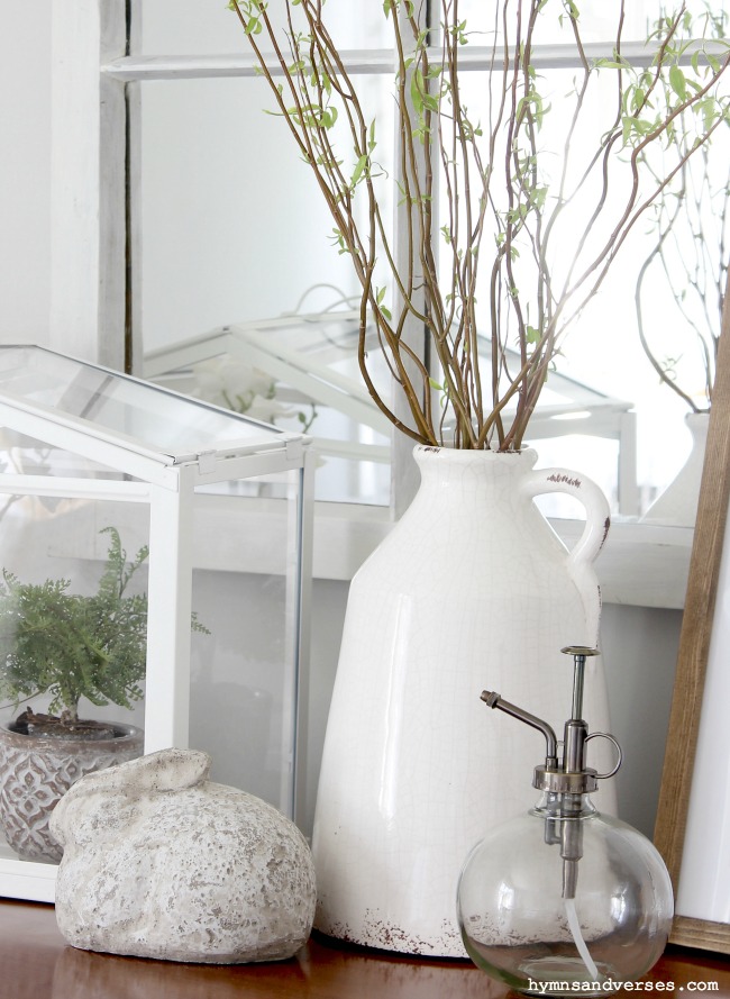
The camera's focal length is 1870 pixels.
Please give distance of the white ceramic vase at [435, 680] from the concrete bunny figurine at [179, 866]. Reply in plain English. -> Roughly 16.6 centimetres.
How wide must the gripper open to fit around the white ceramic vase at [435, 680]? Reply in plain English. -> Maybe 14.8 centimetres.
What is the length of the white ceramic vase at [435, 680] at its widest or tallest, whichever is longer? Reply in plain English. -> I make the white ceramic vase at [435, 680] about 27.9 centimetres.
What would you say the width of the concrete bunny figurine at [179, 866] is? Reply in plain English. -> 14.3 centimetres or so.
